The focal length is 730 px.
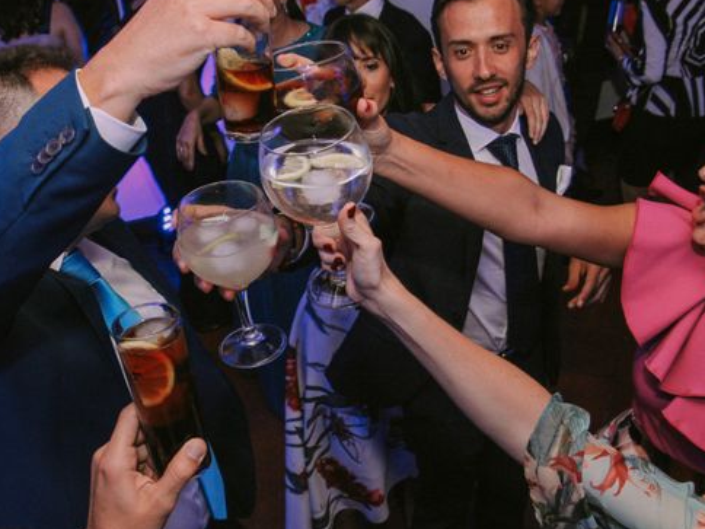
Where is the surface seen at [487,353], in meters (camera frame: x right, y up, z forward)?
(0.25, -0.16, 1.34)

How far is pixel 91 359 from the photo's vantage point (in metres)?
1.27

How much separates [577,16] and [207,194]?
12.4 feet

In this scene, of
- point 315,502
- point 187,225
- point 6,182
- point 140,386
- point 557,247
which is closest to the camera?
point 6,182

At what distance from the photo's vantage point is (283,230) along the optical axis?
1.84 meters

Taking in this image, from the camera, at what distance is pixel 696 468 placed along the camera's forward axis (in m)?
1.59

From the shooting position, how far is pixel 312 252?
6.96ft

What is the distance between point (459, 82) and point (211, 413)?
1.14 m

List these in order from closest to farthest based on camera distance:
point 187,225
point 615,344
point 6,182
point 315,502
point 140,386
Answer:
1. point 6,182
2. point 140,386
3. point 187,225
4. point 315,502
5. point 615,344

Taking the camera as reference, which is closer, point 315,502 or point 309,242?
point 309,242

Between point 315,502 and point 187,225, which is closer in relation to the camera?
point 187,225

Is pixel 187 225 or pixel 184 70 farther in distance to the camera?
pixel 187 225

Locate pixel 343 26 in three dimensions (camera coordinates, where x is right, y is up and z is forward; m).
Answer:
(-0.03, 0.87, 2.63)

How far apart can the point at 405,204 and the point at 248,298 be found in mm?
1203

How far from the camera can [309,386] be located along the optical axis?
2223 mm

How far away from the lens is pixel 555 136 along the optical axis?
225 centimetres

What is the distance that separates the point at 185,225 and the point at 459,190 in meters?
0.64

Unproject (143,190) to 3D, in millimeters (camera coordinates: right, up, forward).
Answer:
(-1368, 490, 4831)

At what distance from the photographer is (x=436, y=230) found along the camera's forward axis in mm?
1978

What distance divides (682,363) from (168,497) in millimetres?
1095

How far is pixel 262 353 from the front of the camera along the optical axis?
1.81 metres

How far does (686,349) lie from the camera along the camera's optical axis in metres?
1.55

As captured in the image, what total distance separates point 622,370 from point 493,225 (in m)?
1.98
